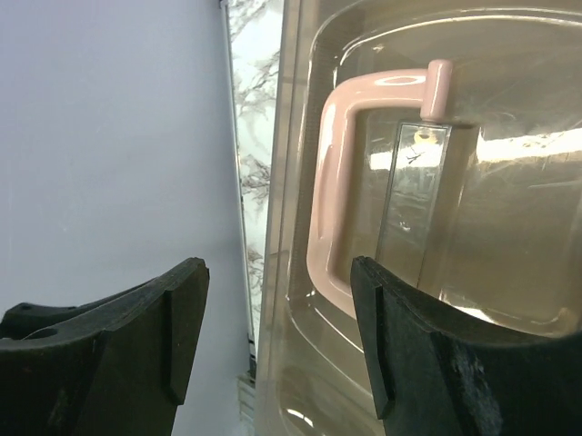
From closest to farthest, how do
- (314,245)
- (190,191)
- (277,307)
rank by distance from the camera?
1. (314,245)
2. (277,307)
3. (190,191)

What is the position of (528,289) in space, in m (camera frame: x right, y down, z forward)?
(0.082, 0.024, 0.124)

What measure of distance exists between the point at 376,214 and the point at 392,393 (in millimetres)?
84

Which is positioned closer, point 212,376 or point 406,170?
point 406,170

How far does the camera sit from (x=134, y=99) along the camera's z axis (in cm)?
52.8

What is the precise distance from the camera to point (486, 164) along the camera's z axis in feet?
0.417

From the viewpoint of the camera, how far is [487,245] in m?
0.132

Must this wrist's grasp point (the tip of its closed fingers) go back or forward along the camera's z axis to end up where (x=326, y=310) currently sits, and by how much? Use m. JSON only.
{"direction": "forward", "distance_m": 0.045}

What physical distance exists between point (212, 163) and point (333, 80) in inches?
18.79

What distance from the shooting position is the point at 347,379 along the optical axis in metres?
0.188

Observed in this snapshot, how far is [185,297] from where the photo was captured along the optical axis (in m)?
0.119

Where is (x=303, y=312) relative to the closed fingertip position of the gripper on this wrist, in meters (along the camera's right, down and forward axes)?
(0.012, 0.033, 0.056)

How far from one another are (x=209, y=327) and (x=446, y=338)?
624mm

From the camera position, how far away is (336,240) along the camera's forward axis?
0.180 m

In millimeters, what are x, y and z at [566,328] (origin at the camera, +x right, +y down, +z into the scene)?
(91, 36, 117)

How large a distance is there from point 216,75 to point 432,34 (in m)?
0.547

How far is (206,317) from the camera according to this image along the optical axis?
2.075 feet

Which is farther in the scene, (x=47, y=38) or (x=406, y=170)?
(x=47, y=38)

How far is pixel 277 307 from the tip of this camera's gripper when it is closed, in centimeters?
7.9

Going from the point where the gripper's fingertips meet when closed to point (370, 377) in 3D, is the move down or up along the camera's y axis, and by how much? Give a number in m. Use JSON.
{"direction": "down", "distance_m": 0.034}

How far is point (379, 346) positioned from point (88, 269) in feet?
1.656

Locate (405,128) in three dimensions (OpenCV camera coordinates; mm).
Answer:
(45, -37, 144)

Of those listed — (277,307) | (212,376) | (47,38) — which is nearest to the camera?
(277,307)

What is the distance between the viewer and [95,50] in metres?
0.490

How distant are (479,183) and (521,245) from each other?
26 millimetres

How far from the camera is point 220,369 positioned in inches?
25.92

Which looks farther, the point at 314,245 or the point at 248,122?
the point at 248,122
